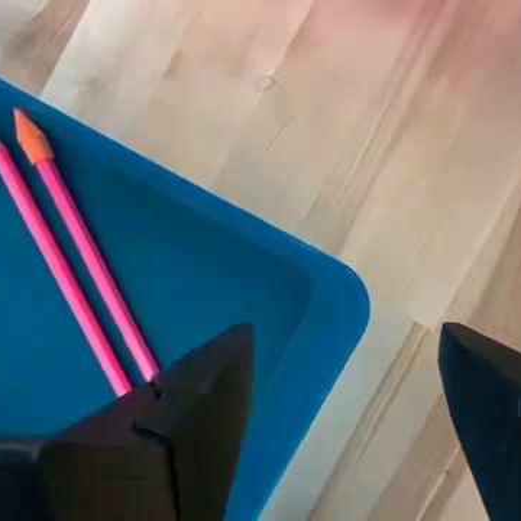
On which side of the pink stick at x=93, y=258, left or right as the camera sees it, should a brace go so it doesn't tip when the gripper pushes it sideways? left
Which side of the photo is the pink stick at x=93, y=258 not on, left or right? right
